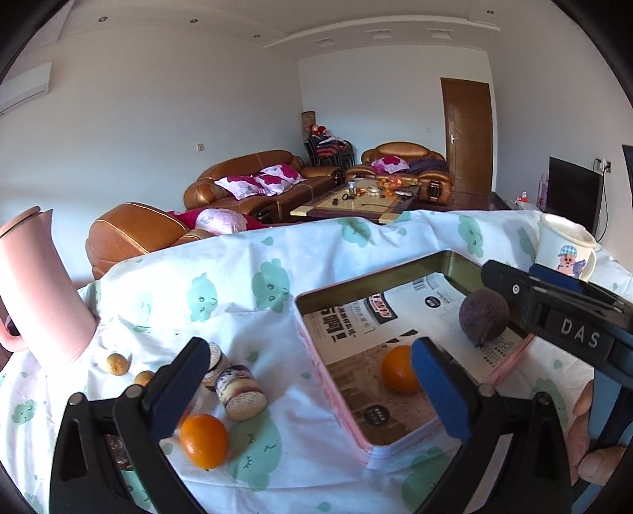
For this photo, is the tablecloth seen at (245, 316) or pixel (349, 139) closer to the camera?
tablecloth seen at (245, 316)
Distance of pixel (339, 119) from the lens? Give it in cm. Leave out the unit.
377.9
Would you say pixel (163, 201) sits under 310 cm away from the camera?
Yes
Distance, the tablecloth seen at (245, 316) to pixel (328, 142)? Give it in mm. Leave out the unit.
4042
